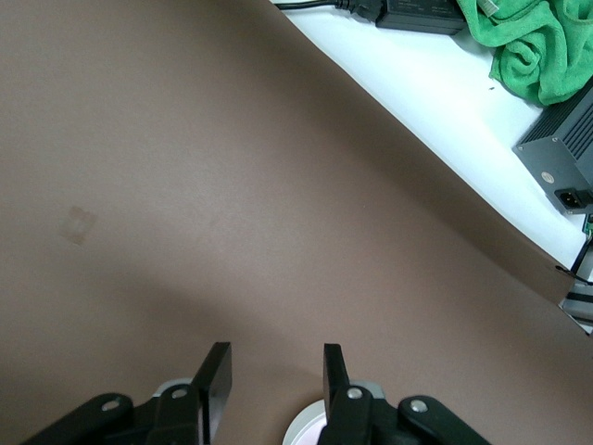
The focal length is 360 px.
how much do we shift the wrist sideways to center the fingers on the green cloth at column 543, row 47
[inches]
11.0 to the right
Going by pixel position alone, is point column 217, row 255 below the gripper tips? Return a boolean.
false
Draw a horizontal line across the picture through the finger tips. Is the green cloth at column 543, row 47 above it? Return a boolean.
true
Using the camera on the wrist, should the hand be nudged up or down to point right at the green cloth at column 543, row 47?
up
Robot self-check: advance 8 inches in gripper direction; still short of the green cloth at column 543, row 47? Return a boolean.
true
